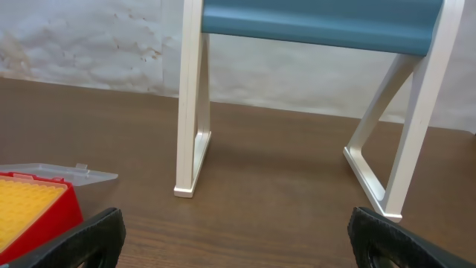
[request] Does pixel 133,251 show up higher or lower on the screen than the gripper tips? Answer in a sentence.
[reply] In the picture, pixel 133,251 appears lower than the gripper tips.
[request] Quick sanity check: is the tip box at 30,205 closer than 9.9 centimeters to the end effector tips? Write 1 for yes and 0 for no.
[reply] 0
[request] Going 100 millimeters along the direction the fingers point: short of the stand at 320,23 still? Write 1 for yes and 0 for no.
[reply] 1
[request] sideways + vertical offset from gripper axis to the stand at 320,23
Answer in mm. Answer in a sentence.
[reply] The in-plane displacement from the gripper axis to the stand at 320,23 amounts to 90 millimeters to the right and 56 millimeters up.
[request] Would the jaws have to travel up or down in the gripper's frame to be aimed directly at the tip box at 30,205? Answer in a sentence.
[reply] To aim directly at the tip box at 30,205, the end effector must shift, in its own frame, down.
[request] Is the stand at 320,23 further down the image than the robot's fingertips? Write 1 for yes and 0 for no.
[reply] 0.
